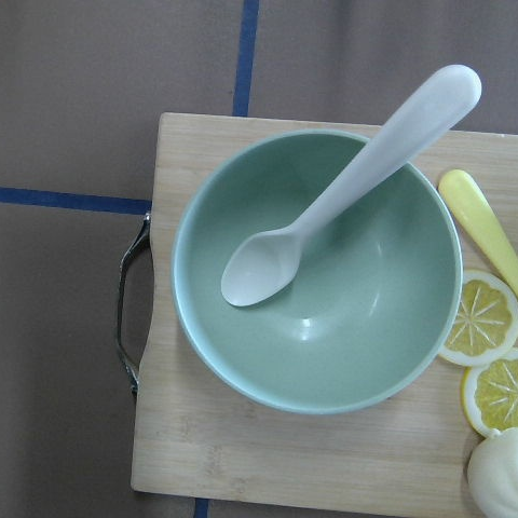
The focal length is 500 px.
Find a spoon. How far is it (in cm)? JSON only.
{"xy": [358, 178], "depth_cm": 23.4}
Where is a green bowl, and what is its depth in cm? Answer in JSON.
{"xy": [317, 271], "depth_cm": 28.8}
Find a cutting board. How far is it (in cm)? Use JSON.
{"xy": [284, 453], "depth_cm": 31.1}
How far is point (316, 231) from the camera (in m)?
0.25
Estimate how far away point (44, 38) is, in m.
0.33
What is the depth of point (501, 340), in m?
0.30
